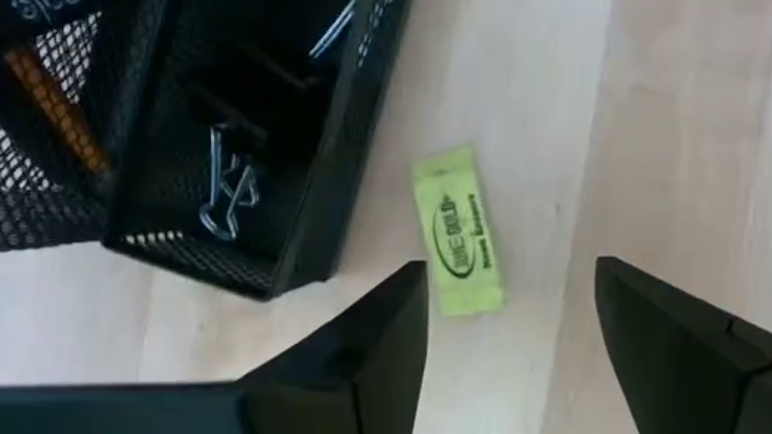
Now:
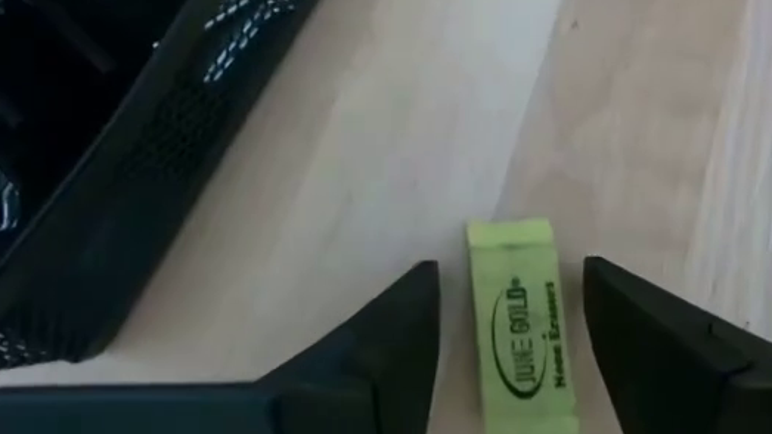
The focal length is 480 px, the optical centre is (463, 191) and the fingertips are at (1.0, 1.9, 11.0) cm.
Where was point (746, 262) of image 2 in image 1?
out of view
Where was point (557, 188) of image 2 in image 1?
[640, 99]
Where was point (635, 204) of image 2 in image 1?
[710, 101]
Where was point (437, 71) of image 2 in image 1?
[525, 20]
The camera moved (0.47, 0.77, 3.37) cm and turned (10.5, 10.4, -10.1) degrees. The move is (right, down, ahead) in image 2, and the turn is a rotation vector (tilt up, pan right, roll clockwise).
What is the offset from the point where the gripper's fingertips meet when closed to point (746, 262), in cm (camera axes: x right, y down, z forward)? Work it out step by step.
In image 1: out of view, so can't triangulate
Depth: about 11.3 cm
Right of the camera = (x - centre x) * depth / focal length = (746 - 463) * 11.3 / 480 = 6.7 cm
Down from the camera = (y - centre y) * depth / focal length = (262 - 191) * 11.3 / 480 = 1.7 cm
From the fingertips = (right, down, depth) - fingertips = (6.7, 1.7, 11.3) - (1.0, 1.9, 11.0) = (5.7, -0.2, 0.3) cm
Between the fingers? no
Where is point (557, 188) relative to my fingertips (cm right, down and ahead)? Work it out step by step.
In image 1: (640, 99)
Lens distortion: small
With the camera's turn undone = (640, 99) rotated by (-10.5, -10.4, 10.1) degrees = (550, 213)
Parallax in y = 213 - 188 = 25 px
Pixels from centre = 213 - 191 = 22 px
Depth = (focal length * move down - pixels from centre * move ahead) / parallax = (480 * 0.77 - 22 * 3.37) / 25 = (369.6 - 74.14) / 25 = 295.46 / 25 = 11.8 cm
Right of the camera = (x - centre x) * depth / focal length = (557 - 463) * 11.8 / 480 = 2.3 cm
Down from the camera = (y - centre y) * depth / focal length = (188 - 191) * 11.8 / 480 = -0.1 cm
From the fingertips = (right, down, depth) - fingertips = (2.3, -0.1, 11.8) - (1.0, 1.9, 11.0) = (1.3, -2.0, 0.8) cm
Between the fingers? maybe
